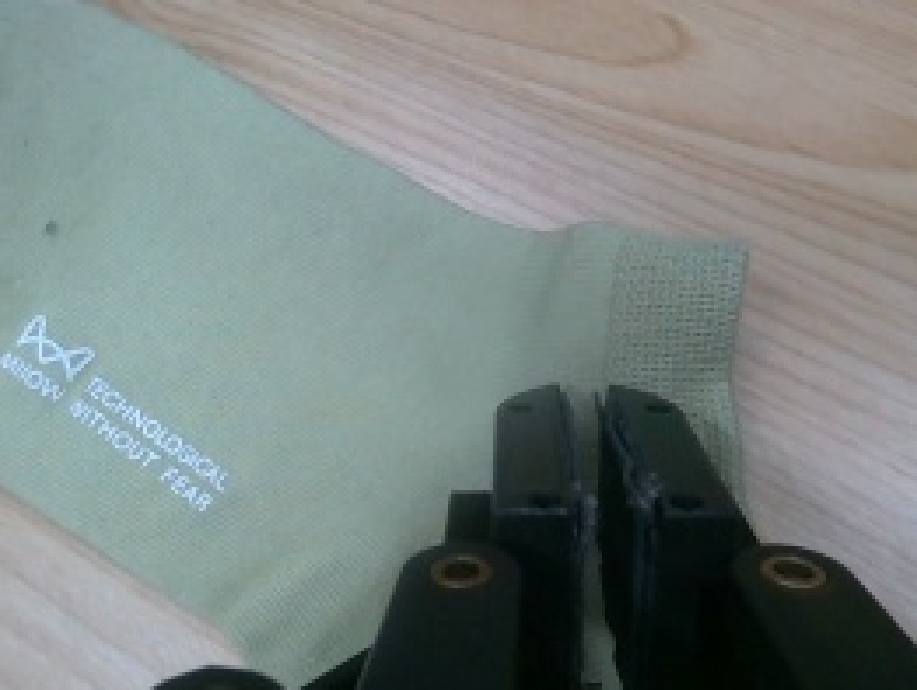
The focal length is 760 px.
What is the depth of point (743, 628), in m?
0.068
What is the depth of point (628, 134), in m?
0.131
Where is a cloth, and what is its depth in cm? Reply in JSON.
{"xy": [183, 320], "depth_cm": 12.5}
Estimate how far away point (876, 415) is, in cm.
11.4
